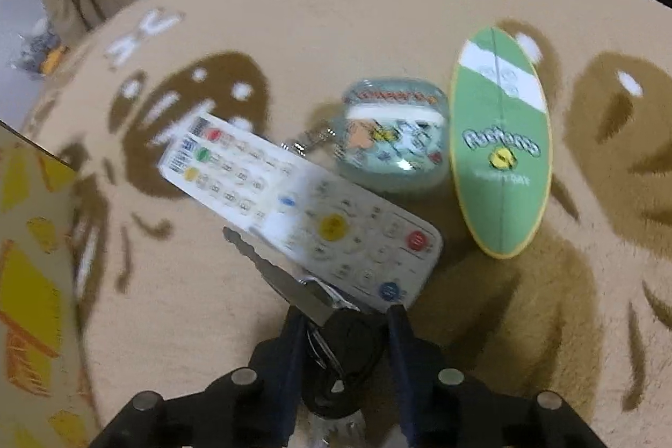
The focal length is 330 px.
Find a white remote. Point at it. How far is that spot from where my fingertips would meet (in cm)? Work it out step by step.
Where the fingertips would meet: at (347, 321), depth ≈ 12.9 cm
White remote: at (304, 206), depth ≈ 14.4 cm
Forward = object depth − fingertip depth = 14.4 − 12.9 = 1.5 cm
Right of the fingertips ≈ -1.9 cm
Down from the fingertips ≈ -4.7 cm
Distance = √(forward² + right² + down²) = √(1.5² + (-1.9)² + (-4.7)²) = 5.3 cm
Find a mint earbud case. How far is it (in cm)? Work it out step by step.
Pixel: (393, 141)
Opposite edges: (335, 136), (448, 135)
Size in pixels = √((448 − 335)² + (136 − 135)²) = 113 px
Real size ≈ 5.1 cm
Depth = focal length × real size / size in pixels = 330 × 5.1 / 113 = 14.9 cm
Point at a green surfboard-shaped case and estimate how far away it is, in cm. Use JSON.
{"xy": [502, 146], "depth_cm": 14.6}
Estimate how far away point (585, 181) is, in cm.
13.7
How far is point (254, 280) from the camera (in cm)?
15.3
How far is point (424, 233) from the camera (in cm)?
13.5
